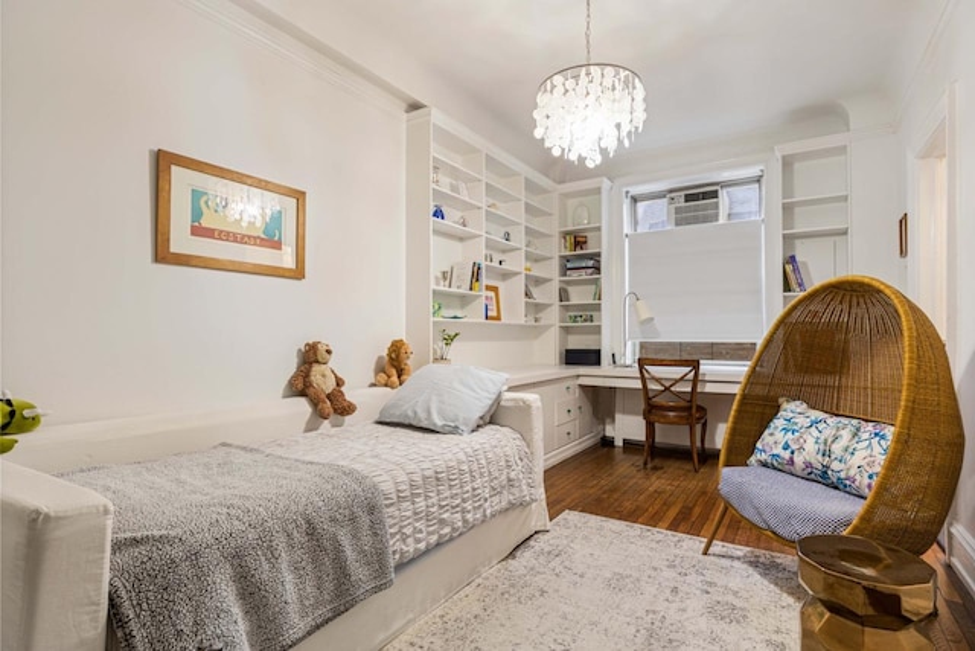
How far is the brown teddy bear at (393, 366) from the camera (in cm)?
298.0
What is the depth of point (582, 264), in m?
4.734
